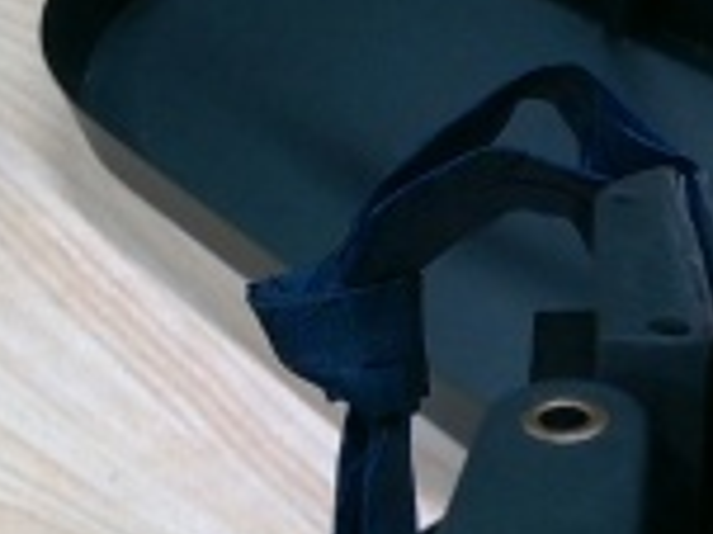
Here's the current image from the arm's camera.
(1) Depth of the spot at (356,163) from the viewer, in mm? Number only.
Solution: 308
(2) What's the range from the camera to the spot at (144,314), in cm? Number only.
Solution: 28.8
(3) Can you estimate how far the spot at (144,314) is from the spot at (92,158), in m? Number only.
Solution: 0.066
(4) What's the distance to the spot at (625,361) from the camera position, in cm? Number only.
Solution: 7.7
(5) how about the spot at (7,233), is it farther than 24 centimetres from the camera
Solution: Yep
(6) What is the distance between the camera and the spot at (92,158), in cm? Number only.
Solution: 33.2
